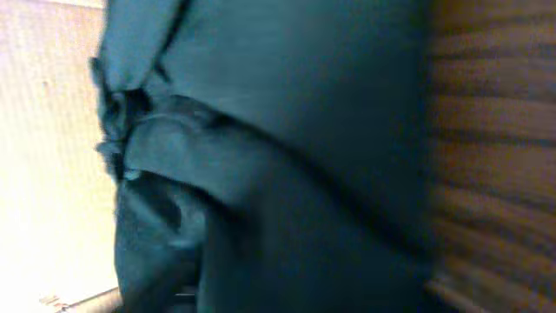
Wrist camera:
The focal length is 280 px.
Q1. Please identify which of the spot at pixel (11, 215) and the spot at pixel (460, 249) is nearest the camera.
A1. The spot at pixel (460, 249).

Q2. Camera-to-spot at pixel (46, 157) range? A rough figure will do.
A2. 33 centimeters.

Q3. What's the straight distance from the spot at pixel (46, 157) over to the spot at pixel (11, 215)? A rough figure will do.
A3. 7 centimeters.

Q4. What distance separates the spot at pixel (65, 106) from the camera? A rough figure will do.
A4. 33 centimeters.

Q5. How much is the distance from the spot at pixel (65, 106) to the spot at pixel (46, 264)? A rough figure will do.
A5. 20 centimeters.

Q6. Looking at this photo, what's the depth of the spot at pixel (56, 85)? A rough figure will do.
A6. 32 centimeters.

